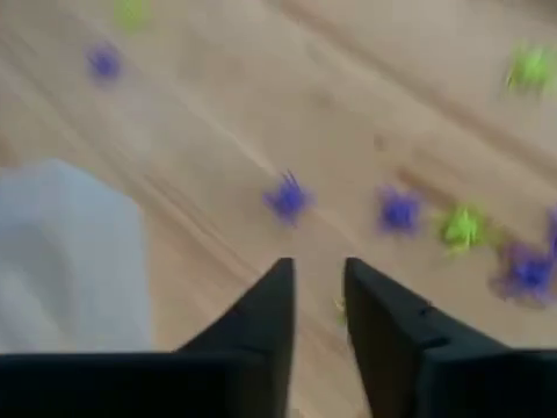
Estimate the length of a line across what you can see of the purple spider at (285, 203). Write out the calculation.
Actual span ≈ 2.2 cm
Endpoints: (276, 213), (301, 187)
Span in pixels = √((301 - 276)² + (213 - 187)²) = 36 px
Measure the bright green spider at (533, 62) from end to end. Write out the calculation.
Actual span ≈ 2.4 cm
Endpoints: (530, 89), (535, 46)
Span in pixels = √((535 - 530)² + (89 - 46)²) = 43 px
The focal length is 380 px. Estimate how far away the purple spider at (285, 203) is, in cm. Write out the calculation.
Distance = focal length · actual span / span in pixels = 380 · 2.2 / 36 = 23.2 cm
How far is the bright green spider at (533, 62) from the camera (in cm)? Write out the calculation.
Distance = focal length · actual span / span in pixels = 380 · 2.4 / 43 = 21.2 cm
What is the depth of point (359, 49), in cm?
23.0
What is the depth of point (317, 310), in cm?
21.3
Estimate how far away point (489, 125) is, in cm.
20.2
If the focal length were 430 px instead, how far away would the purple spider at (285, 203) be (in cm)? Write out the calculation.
Distance = focal length · actual span / span in pixels = 430 · 2.2 / 36 = 26.3 cm
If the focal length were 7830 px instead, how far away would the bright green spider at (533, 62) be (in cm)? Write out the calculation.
Distance = focal length · actual span / span in pixels = 7830 · 2.4 / 43 = 437.0 cm
